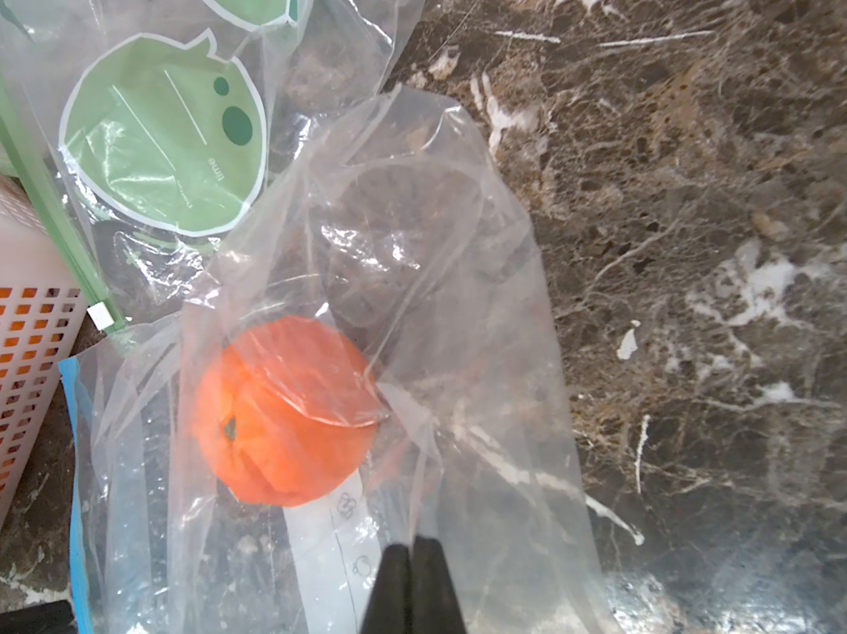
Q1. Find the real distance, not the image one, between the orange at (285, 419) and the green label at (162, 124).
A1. 15.5cm

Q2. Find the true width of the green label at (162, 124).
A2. 10.4cm

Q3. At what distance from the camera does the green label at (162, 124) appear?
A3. 22.1cm

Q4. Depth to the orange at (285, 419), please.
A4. 17.6cm

